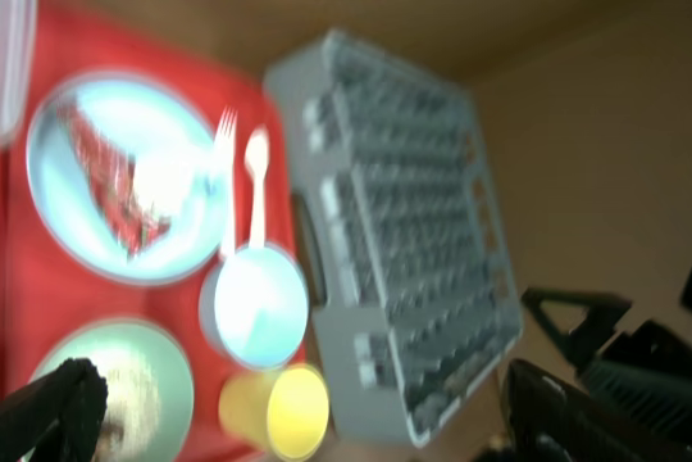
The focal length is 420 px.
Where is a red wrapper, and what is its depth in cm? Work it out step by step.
Pixel: (107, 164)
Edges: (69, 103), (149, 244)
Size in the image = √((149 - 69)² + (244 - 103)²) = 162 px
Actual size ≈ 12.9 cm
Depth = focal length · actual size / size in the image = 420 · 12.9 / 162 = 33.4 cm
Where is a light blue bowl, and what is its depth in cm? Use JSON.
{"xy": [136, 111], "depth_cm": 38.7}
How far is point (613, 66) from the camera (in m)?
0.796
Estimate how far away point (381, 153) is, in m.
0.634
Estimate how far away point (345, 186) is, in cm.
48.5
